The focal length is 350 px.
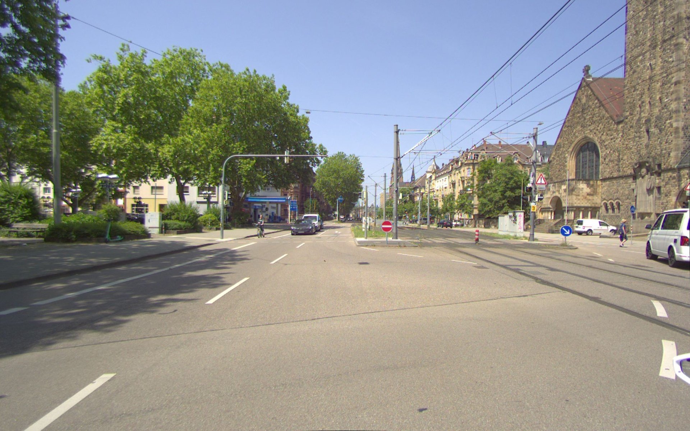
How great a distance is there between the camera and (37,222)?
66.8 ft

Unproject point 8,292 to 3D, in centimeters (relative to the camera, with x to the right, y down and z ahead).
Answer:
(-701, 149, 731)

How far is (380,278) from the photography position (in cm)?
864

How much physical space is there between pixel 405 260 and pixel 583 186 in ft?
147

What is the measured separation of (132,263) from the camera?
11.5 metres

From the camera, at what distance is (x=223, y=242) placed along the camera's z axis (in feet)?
63.8

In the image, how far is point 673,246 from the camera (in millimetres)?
11569

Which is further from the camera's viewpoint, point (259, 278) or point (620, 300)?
point (259, 278)

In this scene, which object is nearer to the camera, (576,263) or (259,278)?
(259,278)

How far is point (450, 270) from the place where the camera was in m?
9.85

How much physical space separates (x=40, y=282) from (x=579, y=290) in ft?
40.1

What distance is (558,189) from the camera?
4817 cm

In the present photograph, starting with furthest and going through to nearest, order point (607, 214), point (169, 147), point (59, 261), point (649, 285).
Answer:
point (607, 214) > point (169, 147) > point (59, 261) > point (649, 285)

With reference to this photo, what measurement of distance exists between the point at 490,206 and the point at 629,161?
23761mm

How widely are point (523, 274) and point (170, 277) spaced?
915 cm

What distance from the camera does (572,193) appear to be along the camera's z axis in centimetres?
4584

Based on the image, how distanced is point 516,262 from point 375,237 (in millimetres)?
11126

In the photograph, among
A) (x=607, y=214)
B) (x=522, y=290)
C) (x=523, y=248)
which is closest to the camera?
(x=522, y=290)

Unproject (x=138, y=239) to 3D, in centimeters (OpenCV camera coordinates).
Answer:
(-1131, 108, 1911)

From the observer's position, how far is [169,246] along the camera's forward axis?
15940mm

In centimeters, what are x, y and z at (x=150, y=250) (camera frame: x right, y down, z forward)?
(-804, 127, 1442)

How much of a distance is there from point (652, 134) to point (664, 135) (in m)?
1.52

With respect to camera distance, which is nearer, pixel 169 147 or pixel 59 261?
pixel 59 261
